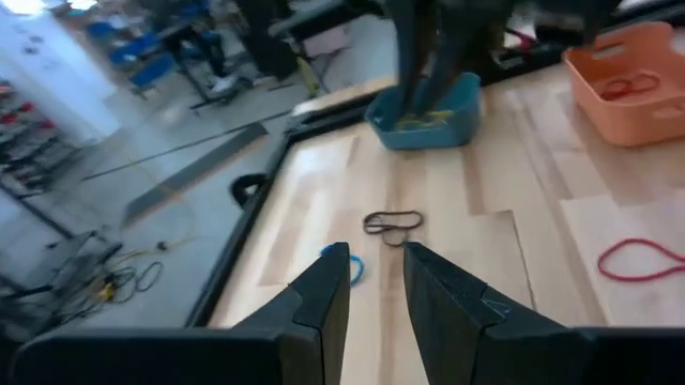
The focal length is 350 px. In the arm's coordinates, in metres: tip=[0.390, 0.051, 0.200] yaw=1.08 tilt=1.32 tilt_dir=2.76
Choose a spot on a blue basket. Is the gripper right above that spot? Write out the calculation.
Blue basket: at (422, 113)
Going straight down, the gripper lands: below the image
Gap right in the image: about 0.034 m
Gap up in the image: about 0.159 m
Image right, in the arm's axes = (cos(yaw), sin(yaw)) = (cos(1.08), sin(1.08)) = (0.471, 0.882)
Image up, in the arm's axes = (-sin(yaw), cos(yaw)) = (-0.882, 0.471)
Move = gap right * image right + gap up * image up = 0.034 * (0.471, 0.882) + 0.159 * (-0.882, 0.471) = (-0.124, 0.105) m
Target = tip + move = (0.390, 0.051) + (-0.124, 0.105) = (0.266, 0.156) m
Distance to move = sqrt((-0.124)^2 + 0.105^2) = 0.162 m
Lined up (within 0.02 m)? 0.162 >= 0.02, so no
